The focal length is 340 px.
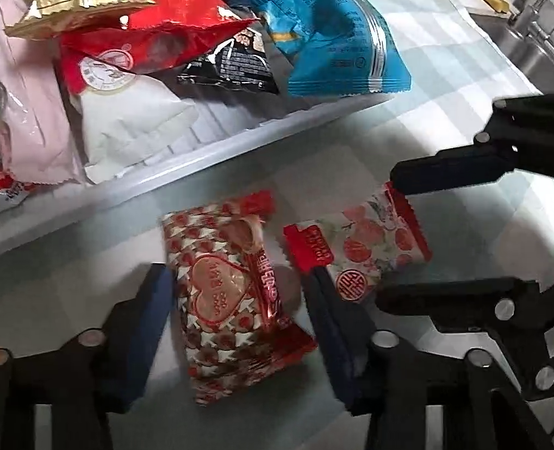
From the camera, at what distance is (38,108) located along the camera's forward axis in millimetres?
98

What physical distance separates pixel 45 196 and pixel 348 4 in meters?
0.169

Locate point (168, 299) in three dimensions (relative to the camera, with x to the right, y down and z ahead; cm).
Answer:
(-3.8, 2.7, 11.3)

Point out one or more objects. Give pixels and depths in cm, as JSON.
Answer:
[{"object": "checked tablecloth", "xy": [438, 20], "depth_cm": 31.8}, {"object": "white tray", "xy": [213, 149], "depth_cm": 12.1}]

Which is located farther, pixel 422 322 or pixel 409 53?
pixel 409 53

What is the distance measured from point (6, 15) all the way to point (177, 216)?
0.127 m

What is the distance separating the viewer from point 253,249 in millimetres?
128

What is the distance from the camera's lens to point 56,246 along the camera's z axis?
11.6cm

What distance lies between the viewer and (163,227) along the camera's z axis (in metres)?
0.132

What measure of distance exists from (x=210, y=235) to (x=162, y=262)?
23 millimetres

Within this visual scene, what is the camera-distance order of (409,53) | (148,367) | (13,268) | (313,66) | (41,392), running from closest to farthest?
(41,392) → (148,367) → (13,268) → (313,66) → (409,53)

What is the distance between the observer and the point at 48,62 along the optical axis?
106 millimetres

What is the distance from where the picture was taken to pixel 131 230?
129mm

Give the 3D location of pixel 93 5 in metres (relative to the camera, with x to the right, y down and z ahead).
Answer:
(-0.056, -0.068, 0.076)

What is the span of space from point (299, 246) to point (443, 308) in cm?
6.5

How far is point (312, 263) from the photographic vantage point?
140 mm

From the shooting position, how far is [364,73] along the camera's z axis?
5.93 inches

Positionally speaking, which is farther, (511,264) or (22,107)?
(511,264)
